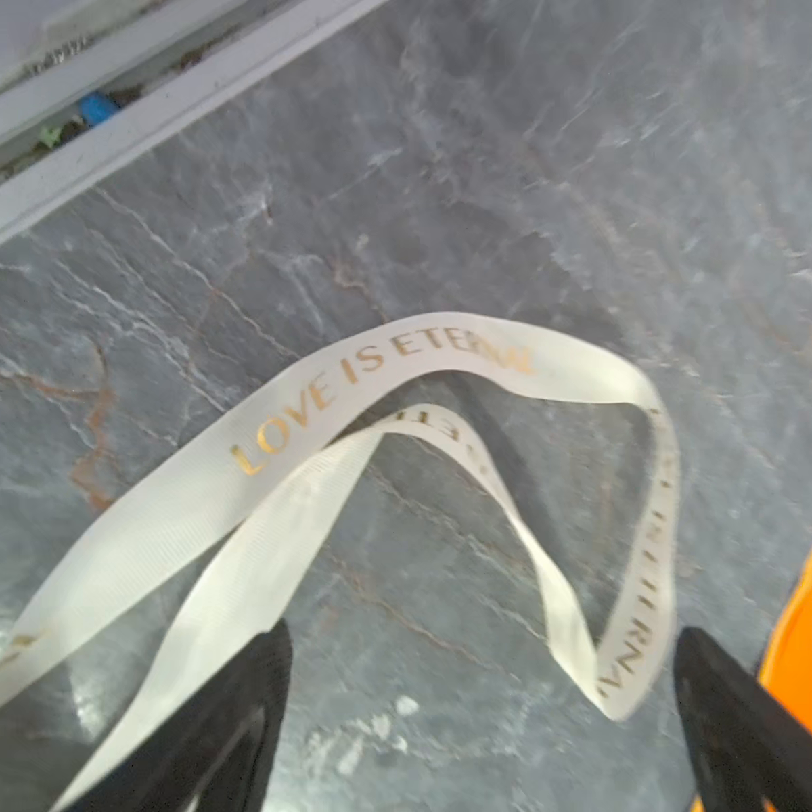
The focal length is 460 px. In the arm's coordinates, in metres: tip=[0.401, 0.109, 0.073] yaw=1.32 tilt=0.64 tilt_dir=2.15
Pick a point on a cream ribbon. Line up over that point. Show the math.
Cream ribbon: at (256, 480)
Where the gripper would land: (382, 566)
Error right in the image: about -0.038 m
Error up in the image: about 0.030 m
Image right, in the arm's axes = (cos(yaw), sin(yaw)) = (cos(1.32), sin(1.32)) = (0.248, 0.969)
Image up, in the arm's axes = (-sin(yaw), cos(yaw)) = (-0.969, 0.248)
Move = error right * image right + error up * image up = -0.038 * (0.248, 0.969) + 0.030 * (-0.969, 0.248) = (-0.038, -0.029) m
Target = tip + move = (0.401, 0.109) + (-0.038, -0.029) = (0.363, 0.080) m
Length of the move = sqrt((-0.038)^2 + (-0.029)^2) = 0.048 m
Lined up to begin with (within 0.02 m)? 0.048 >= 0.02, so no
